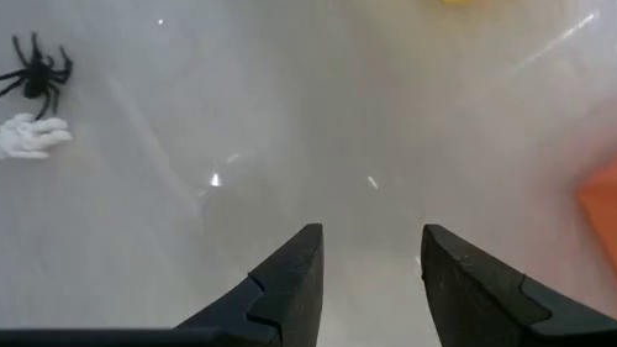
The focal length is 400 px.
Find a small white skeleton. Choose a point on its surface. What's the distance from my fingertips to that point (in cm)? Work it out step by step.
Where the fingertips would meet: at (384, 249), depth ≈ 10.9 cm
Small white skeleton: at (24, 137), depth ≈ 16.1 cm
Ahead = object depth − fingertip depth = 16.1 − 10.9 = 5.2 cm
Right of the fingertips ≈ -14.1 cm
Down from the fingertips ≈ -3.6 cm
Total distance = √(ahead² + right² + down²) = √(5.2² + (-14.1)² + (-3.6)²) = 15.5 cm
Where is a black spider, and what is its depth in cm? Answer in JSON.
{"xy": [38, 74], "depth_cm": 16.8}
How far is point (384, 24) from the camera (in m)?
0.185
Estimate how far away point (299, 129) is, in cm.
18.2
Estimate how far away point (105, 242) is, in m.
0.174
